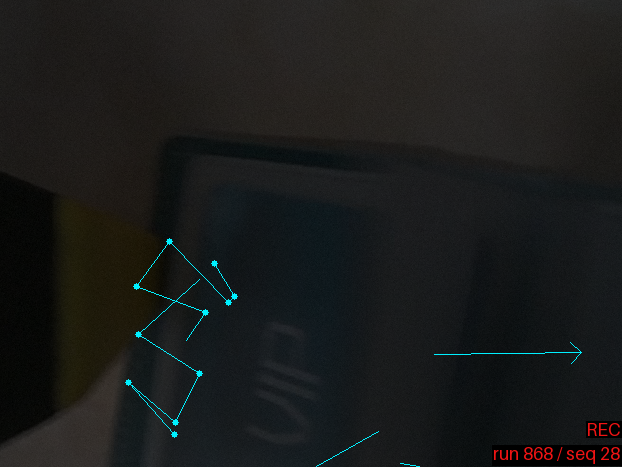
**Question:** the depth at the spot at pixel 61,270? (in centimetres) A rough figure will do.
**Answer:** approximately 11 centimetres

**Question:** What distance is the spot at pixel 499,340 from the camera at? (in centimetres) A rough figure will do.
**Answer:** approximately 11 centimetres

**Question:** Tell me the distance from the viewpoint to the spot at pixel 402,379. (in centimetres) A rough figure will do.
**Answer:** approximately 11 centimetres

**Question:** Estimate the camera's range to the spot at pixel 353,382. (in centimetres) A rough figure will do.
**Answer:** approximately 12 centimetres

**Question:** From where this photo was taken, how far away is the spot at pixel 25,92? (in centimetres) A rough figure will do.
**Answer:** approximately 18 centimetres

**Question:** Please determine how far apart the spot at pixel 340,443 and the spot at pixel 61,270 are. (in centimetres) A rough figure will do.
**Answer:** approximately 5 centimetres

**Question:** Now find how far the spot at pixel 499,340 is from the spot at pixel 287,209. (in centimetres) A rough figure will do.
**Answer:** approximately 4 centimetres

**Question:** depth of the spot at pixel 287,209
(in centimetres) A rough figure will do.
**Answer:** approximately 13 centimetres

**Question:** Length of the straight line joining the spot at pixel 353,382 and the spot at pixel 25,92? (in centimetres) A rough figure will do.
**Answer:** approximately 11 centimetres

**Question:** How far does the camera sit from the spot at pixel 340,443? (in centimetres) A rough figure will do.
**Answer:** approximately 12 centimetres

